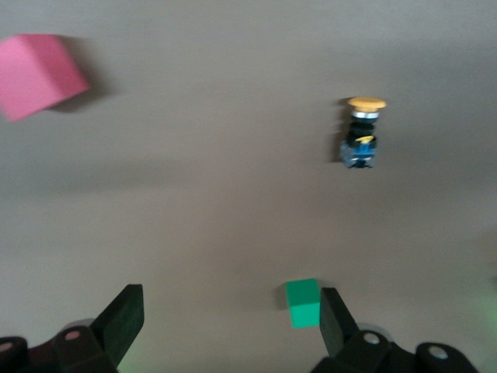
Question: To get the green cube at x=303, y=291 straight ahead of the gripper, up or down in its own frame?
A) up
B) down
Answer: B

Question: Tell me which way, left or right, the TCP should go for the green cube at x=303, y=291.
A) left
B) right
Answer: B

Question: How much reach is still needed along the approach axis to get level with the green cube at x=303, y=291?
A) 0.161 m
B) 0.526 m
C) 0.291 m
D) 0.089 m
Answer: C

